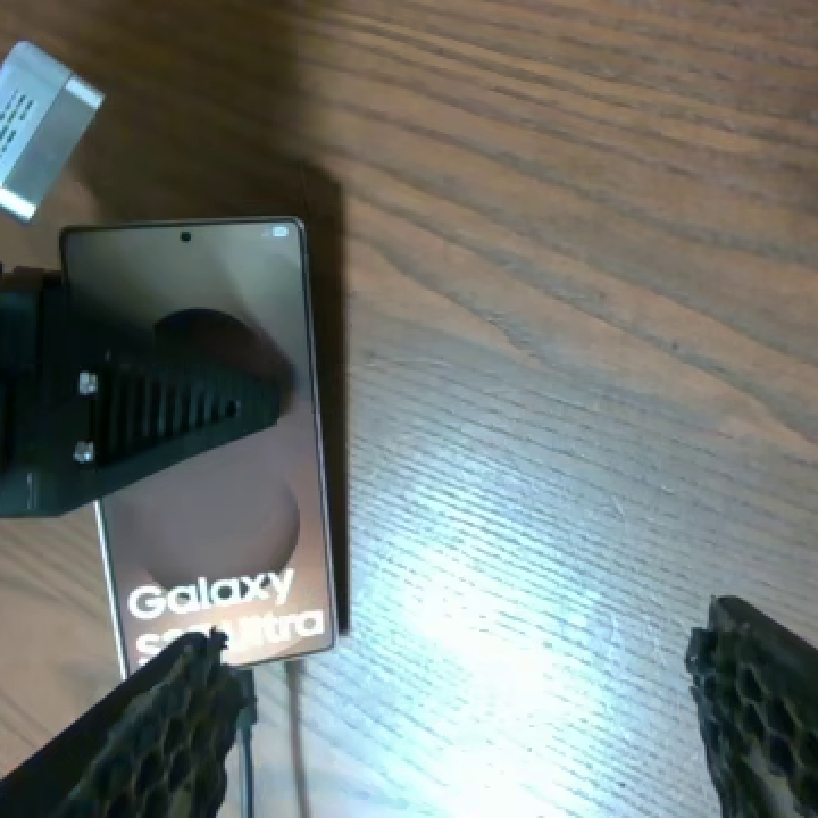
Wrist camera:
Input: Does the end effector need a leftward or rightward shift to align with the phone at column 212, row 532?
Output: left
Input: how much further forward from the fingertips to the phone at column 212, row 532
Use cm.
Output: about 14.7 cm
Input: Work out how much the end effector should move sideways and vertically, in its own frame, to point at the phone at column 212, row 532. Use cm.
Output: left 8.1 cm and down 7.9 cm
